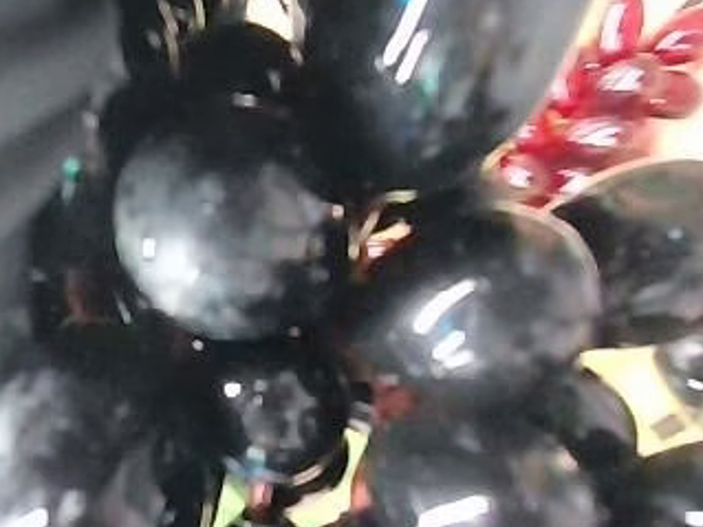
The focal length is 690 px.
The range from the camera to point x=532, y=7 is 72 mm.
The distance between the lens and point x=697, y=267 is 94 mm.
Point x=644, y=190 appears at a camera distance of 97 mm.
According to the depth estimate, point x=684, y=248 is 93 mm from the camera.
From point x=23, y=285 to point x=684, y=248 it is 77 mm.
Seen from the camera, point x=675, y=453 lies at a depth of 85 mm.
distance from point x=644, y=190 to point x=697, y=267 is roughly 11 mm
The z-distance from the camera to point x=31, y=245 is 70 mm.
